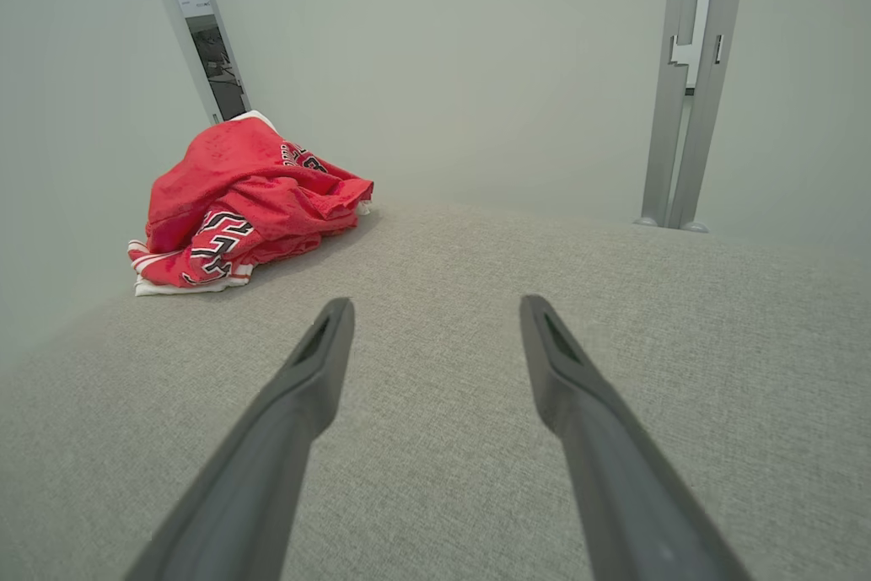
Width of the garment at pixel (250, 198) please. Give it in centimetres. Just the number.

22.6

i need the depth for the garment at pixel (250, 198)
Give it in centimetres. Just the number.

38.4

